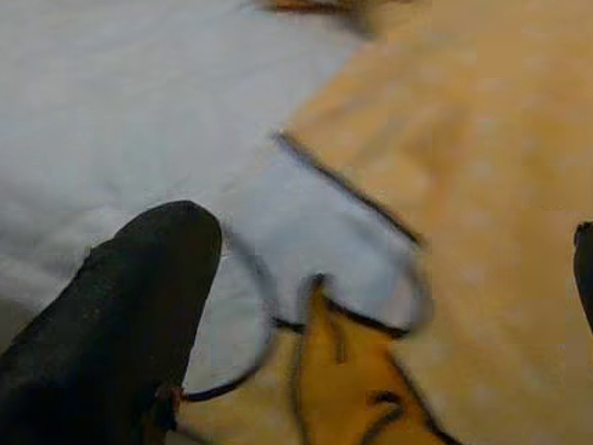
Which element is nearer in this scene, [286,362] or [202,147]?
[286,362]

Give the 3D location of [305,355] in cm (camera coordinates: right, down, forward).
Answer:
(0.6, 7.4, 32.4)

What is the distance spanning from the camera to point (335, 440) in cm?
32.0

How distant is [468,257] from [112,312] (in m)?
0.22

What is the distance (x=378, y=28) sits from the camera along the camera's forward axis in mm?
433

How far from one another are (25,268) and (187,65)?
213 millimetres

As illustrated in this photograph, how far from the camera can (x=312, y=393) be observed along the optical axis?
1.063 feet

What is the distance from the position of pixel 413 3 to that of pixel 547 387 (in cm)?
27.6

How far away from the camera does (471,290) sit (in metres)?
0.26

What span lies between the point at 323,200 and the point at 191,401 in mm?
153

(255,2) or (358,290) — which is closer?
(358,290)

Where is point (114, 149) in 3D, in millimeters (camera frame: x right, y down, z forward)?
(-139, -57, 450)

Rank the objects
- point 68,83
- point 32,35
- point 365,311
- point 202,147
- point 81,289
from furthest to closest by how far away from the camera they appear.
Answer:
point 32,35 > point 68,83 > point 202,147 > point 365,311 > point 81,289

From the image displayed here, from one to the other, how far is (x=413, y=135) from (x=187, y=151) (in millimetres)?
175

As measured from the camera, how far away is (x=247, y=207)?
35.0 centimetres

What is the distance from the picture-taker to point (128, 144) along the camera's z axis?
44.7 cm

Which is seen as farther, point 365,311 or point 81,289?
point 365,311

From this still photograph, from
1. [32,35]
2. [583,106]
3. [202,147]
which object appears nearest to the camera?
[583,106]

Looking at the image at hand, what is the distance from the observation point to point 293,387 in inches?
13.04

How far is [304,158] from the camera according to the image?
1.139 ft

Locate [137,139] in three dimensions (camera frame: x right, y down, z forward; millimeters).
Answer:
(-121, -64, 447)

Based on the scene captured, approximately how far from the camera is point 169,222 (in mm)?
92

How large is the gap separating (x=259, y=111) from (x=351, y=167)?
0.12 m
